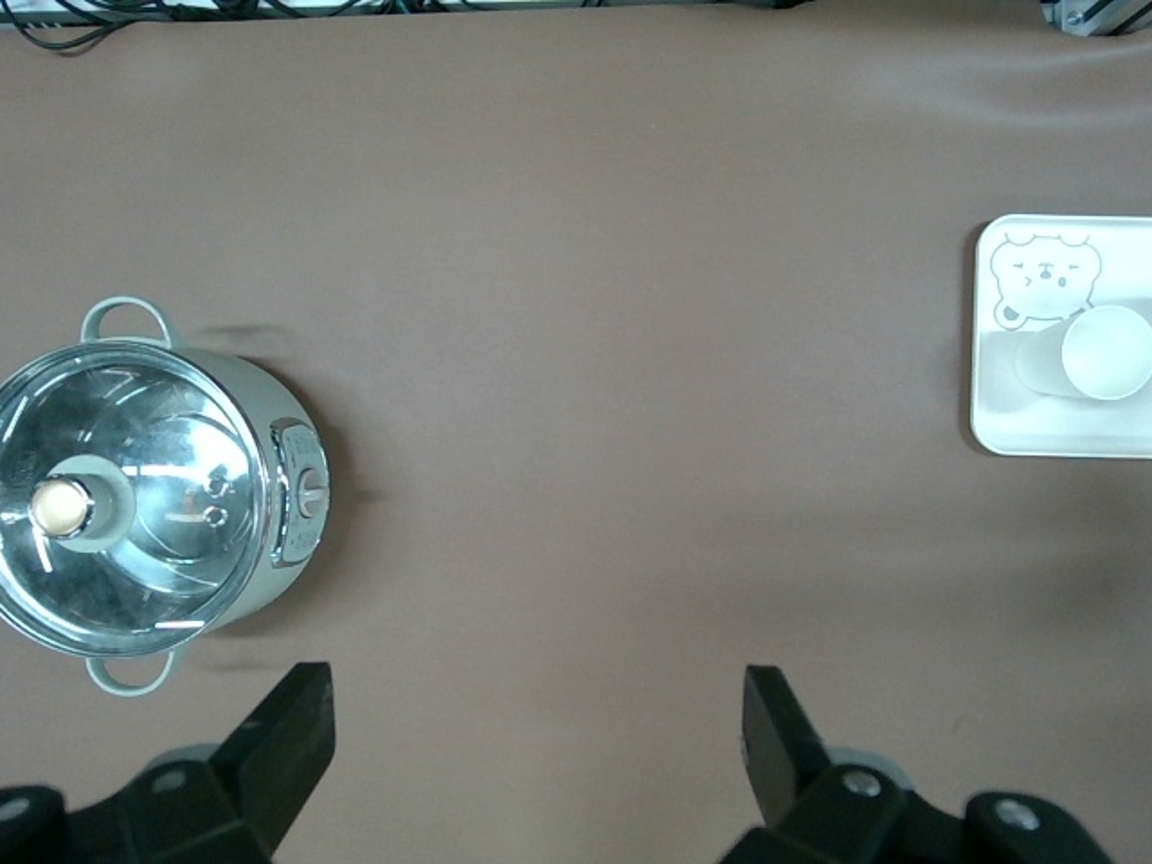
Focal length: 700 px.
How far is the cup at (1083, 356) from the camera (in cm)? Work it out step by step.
True size ≈ 6.9 cm
Opposite edges: (1083, 312), (1083, 396)
Size in the image = 396 − 312 = 84 px
Distance from the camera = focal length × true size ÷ size in the image = 700 × 6.9 ÷ 84 = 57.5 cm
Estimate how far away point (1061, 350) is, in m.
0.563
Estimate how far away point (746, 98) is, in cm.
64.8
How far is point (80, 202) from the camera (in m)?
0.658
